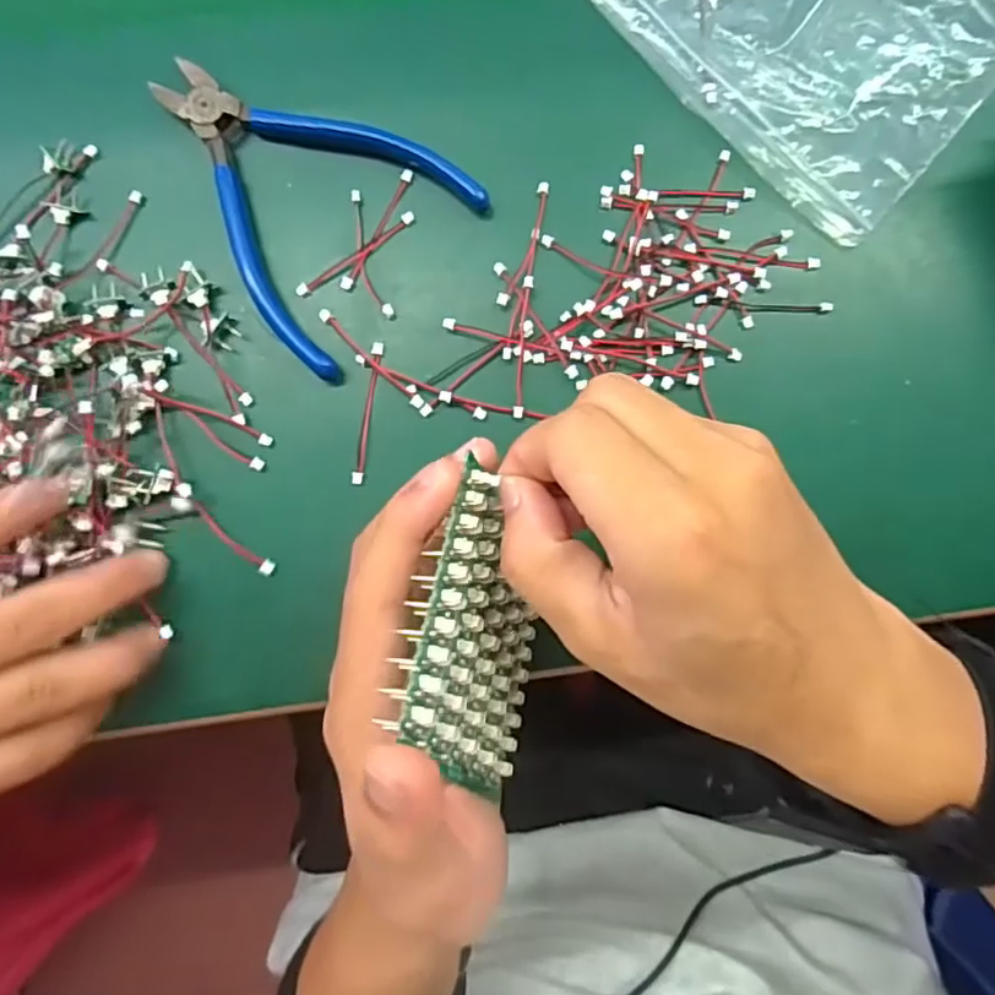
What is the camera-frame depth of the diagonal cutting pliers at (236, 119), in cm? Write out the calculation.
Edge pixels: (178, 59), (340, 383)
True span across the line of sight ≈ 15.3 cm
Apparent span = √((340 - 178)² + (383 - 59)²) = 362 px
Focal length ≈ 720 px
Depth = focal length · true span / apparent span = 720 · 15.3 / 362 = 30.4 cm
